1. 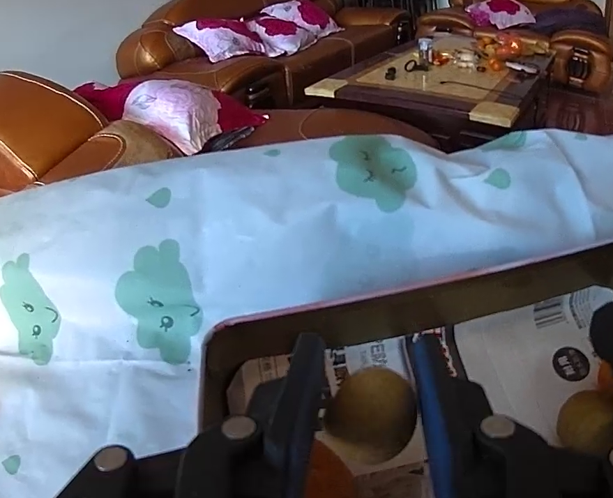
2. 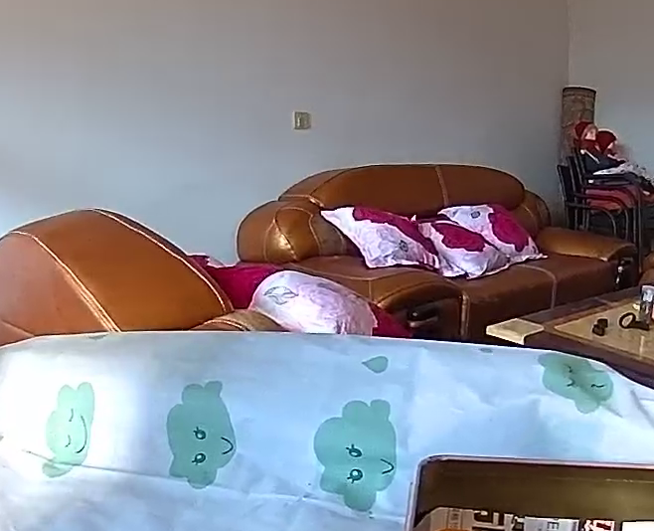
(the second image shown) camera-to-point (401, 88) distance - 340.6 centimeters
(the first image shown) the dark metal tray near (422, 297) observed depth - 16.2 centimeters
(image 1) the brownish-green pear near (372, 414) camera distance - 10.0 centimeters
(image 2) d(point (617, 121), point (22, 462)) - 473.1 centimeters
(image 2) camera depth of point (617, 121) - 423.1 centimeters
